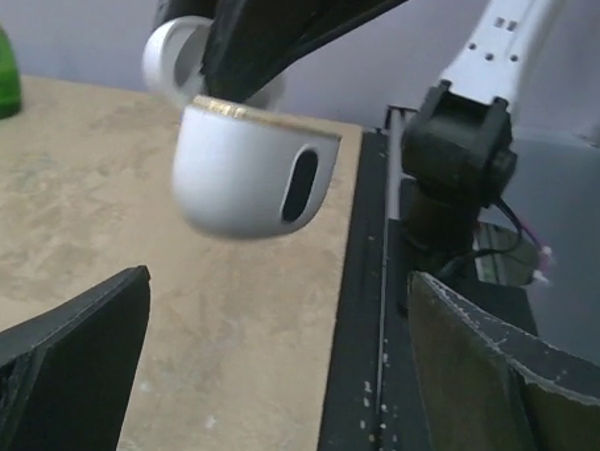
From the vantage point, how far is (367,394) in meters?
0.37

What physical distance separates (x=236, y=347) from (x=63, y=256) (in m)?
0.18

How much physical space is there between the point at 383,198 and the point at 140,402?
1.096 ft

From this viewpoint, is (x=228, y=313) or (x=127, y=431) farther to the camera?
(x=228, y=313)

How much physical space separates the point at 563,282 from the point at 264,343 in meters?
0.28

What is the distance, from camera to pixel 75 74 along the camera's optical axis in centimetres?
77.5

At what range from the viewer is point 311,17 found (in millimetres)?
139

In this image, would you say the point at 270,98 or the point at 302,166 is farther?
the point at 270,98

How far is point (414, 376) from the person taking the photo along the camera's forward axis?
1.245 ft

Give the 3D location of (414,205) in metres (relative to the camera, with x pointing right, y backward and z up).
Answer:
(0.105, -0.472, 0.019)

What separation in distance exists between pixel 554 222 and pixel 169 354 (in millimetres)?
410

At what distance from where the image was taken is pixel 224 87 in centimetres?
12.5

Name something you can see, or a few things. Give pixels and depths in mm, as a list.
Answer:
- open charging case (243,177): 109 mm

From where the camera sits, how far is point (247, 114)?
10.5cm

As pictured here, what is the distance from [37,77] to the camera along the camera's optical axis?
2.406 feet

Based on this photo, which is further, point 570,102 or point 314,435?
point 570,102

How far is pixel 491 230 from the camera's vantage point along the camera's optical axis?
0.51m

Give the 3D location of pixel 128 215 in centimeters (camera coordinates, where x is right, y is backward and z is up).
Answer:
(-16.7, -50.1, 1.0)
